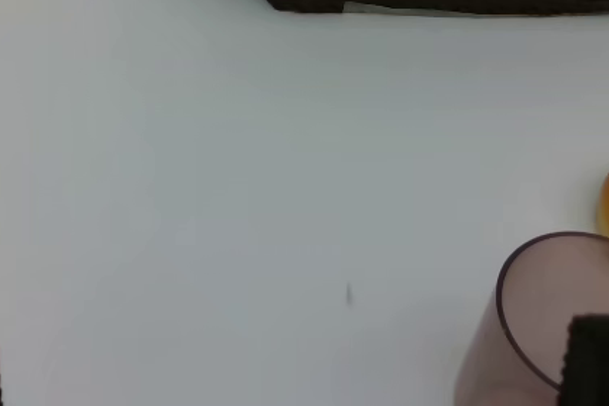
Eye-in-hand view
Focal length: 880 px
- Fingertips to the translucent cup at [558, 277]: how far? Spell it out.
- Twenty-four centimetres
